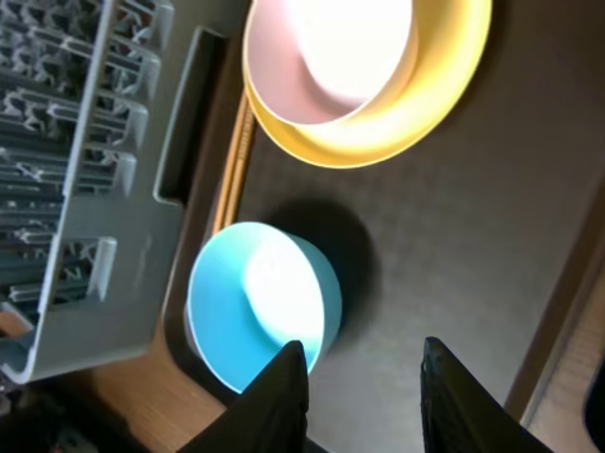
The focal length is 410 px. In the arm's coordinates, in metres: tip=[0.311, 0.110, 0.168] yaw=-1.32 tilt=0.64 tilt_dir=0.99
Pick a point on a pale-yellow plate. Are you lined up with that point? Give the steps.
Pale-yellow plate: pixel (349, 144)
Where the gripper would land if it went straight down: (484, 288)
Offset right in the image ≈ -0.091 m
Offset up in the image ≈ 0.097 m
Image right, in the arm's axes = (cos(yaw), sin(yaw)) = (cos(-1.32), sin(-1.32)) = (0.248, -0.969)
Image up, in the arm's axes = (-sin(yaw), cos(yaw)) = (0.969, 0.248)
Move = offset right × image right + offset up × image up = -0.091 × (0.248, -0.969) + 0.097 × (0.969, 0.248) = (0.071, 0.112) m
New position = tip + move = (0.311, 0.110) + (0.071, 0.112) = (0.382, 0.222) m
Length of the move = √(0.071² + 0.112²) = 0.133 m
Lined up (within 0.02 m)? 0.133 ≥ 0.02, so no
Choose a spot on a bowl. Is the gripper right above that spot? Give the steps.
Bowl: pixel (329, 54)
Where the gripper would land if it went straight down: (484, 288)
Offset right in the image ≈ -0.108 m
Offset up in the image ≈ 0.164 m
Image right, in the arm's axes = (cos(yaw), sin(yaw)) = (cos(-1.32), sin(-1.32)) = (0.248, -0.969)
Image up, in the arm's axes = (-sin(yaw), cos(yaw)) = (0.969, 0.248)
Move = offset right × image right + offset up × image up = -0.108 × (0.248, -0.969) + 0.164 × (0.969, 0.248) = (0.132, 0.145) m
New position = tip + move = (0.311, 0.110) + (0.132, 0.145) = (0.443, 0.255) m
Length of the move = √(0.132² + 0.145²) = 0.196 m
Lined up (within 0.02 m)? 0.196 ≥ 0.02, so no
